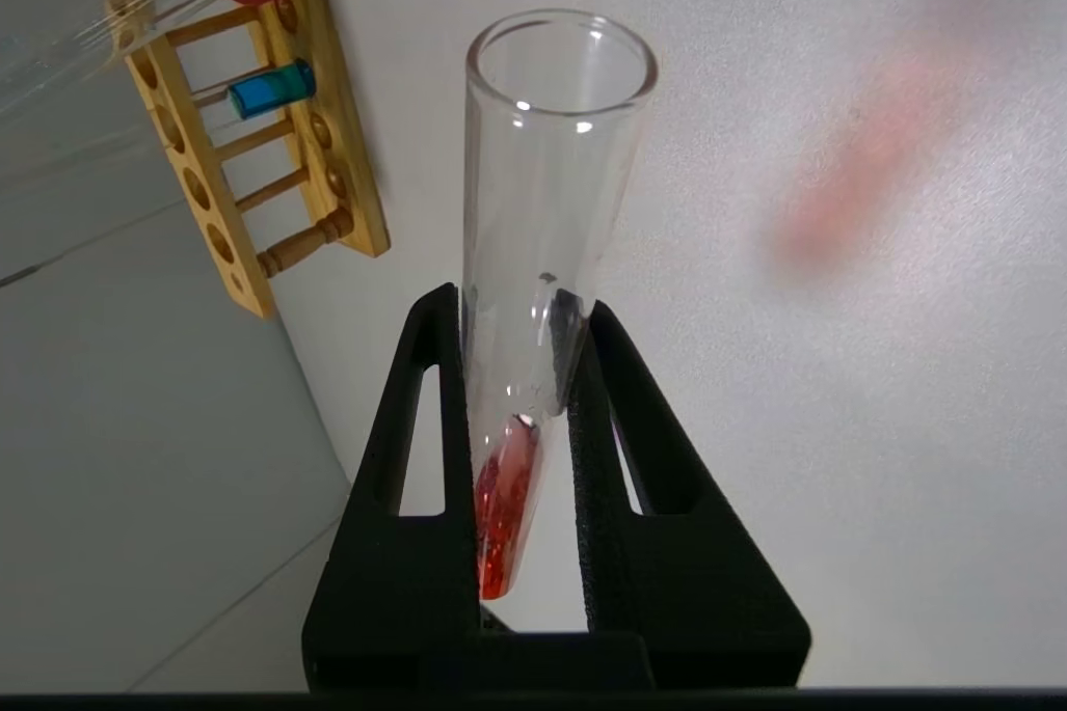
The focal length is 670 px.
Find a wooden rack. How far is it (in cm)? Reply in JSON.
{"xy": [293, 32], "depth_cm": 32.6}
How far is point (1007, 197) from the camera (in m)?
0.156
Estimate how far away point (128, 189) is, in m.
0.508
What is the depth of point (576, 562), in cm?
43.2
